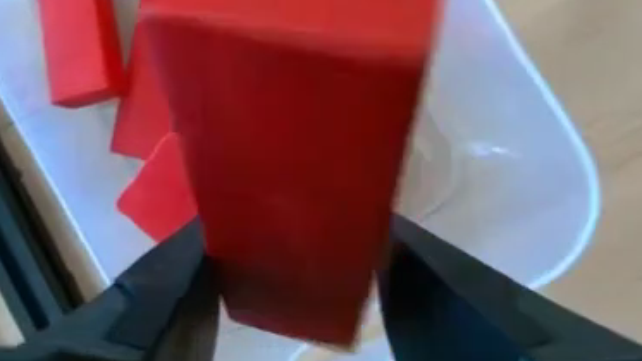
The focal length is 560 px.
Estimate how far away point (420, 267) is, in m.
0.08
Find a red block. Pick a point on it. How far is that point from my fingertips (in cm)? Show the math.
Where the fingertips would meet: at (306, 241), depth ≈ 11.0 cm
Red block: at (295, 140), depth ≈ 6.3 cm
Forward = object depth - fingertip depth = 6.3 - 11.0 = -4.7 cm
Right of the fingertips ≈ -0.6 cm
Down from the fingertips ≈ -2.0 cm
Total distance = √(forward² + right² + down²) = √((-4.7)² + (-0.6)² + (-2.0)²) = 5.1 cm
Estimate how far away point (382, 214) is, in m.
0.07
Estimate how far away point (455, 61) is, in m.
0.22
